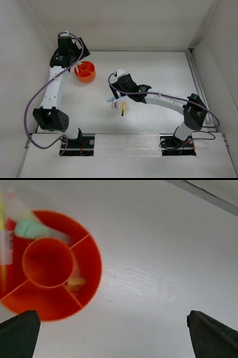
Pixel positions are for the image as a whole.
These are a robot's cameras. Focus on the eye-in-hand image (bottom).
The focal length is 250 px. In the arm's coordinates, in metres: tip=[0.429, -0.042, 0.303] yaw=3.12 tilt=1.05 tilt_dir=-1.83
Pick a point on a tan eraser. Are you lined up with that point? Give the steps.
Tan eraser: at (76, 283)
Spot straight below the gripper: (62, 316)
Gap right in the image: about 0.024 m
Gap up in the image: about 0.050 m
Image right, in the arm's axes = (cos(yaw), sin(yaw)) = (cos(3.12), sin(3.12)) = (-1.000, 0.022)
Image up, in the arm's axes = (-sin(yaw), cos(yaw)) = (-0.022, -1.000)
Move = gap right * image right + gap up * image up = 0.024 * (-1.000, 0.022) + 0.050 * (-0.022, -1.000) = (-0.025, -0.049) m
Target = tip + move = (0.429, -0.042) + (-0.025, -0.049) = (0.404, -0.091) m
Length of the move = sqrt((-0.025)^2 + (-0.049)^2) = 0.055 m
Lined up (within 0.02 m)? 0.055 >= 0.02, so no
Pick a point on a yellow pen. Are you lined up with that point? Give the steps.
Yellow pen: at (1, 214)
Spot straight below the gripper: (62, 316)
Gap right in the image: about -0.079 m
Gap up in the image: about 0.117 m
Image right, in the arm's axes = (cos(yaw), sin(yaw)) = (cos(3.12), sin(3.12)) = (-1.000, 0.022)
Image up, in the arm's axes = (-sin(yaw), cos(yaw)) = (-0.022, -1.000)
Move = gap right * image right + gap up * image up = -0.079 * (-1.000, 0.022) + 0.117 * (-0.022, -1.000) = (0.076, -0.119) m
Target = tip + move = (0.429, -0.042) + (0.076, -0.119) = (0.505, -0.161) m
Length of the move = sqrt(0.076^2 + (-0.119)^2) = 0.141 m
Lined up (within 0.02 m)? 0.141 >= 0.02, so no
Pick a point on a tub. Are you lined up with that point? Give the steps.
Tub: at (45, 313)
Spot straight below the gripper: (62, 316)
Gap right in the image: about -0.021 m
Gap up in the image: about 0.004 m
Image right, in the arm's axes = (cos(yaw), sin(yaw)) = (cos(3.12), sin(3.12)) = (-1.000, 0.022)
Image up, in the arm's axes = (-sin(yaw), cos(yaw)) = (-0.022, -1.000)
Move = gap right * image right + gap up * image up = -0.021 * (-1.000, 0.022) + 0.004 * (-0.022, -1.000) = (0.021, -0.004) m
Target = tip + move = (0.429, -0.042) + (0.021, -0.004) = (0.450, -0.046) m
Length of the move = sqrt(0.021^2 + (-0.004)^2) = 0.021 m
Lined up (within 0.02 m)? 0.021 >= 0.02, so no
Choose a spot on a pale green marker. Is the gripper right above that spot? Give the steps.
Pale green marker: at (32, 228)
Spot straight below the gripper: (62, 316)
Gap right in the image: about -0.043 m
Gap up in the image: about 0.104 m
Image right, in the arm's axes = (cos(yaw), sin(yaw)) = (cos(3.12), sin(3.12)) = (-1.000, 0.022)
Image up, in the arm's axes = (-sin(yaw), cos(yaw)) = (-0.022, -1.000)
Move = gap right * image right + gap up * image up = -0.043 * (-1.000, 0.022) + 0.104 * (-0.022, -1.000) = (0.041, -0.105) m
Target = tip + move = (0.429, -0.042) + (0.041, -0.105) = (0.470, -0.147) m
Length of the move = sqrt(0.041^2 + (-0.105)^2) = 0.113 m
Lined up (within 0.02 m)? 0.113 >= 0.02, so no
